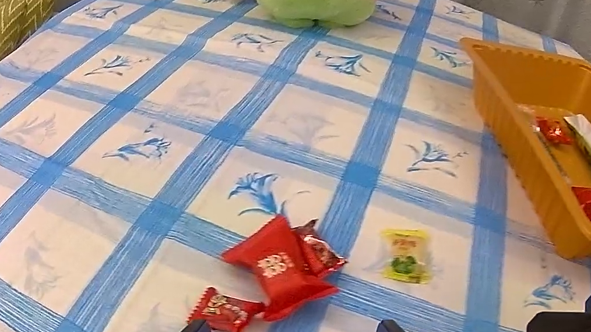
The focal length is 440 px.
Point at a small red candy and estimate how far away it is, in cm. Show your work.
Pixel: (320, 259)
Endpoints: (298, 226), (331, 271)
Span in the image = sqrt((331 - 298)^2 + (271 - 226)^2) = 56 px
Actual span: about 3.8 cm
Depth = focal length * actual span / span in the image = 440 * 3.8 / 56 = 29.9 cm
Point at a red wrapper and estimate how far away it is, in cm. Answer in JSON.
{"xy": [271, 251], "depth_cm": 26.4}
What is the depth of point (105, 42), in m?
0.470
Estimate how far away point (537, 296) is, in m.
0.291
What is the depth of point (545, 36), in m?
0.665
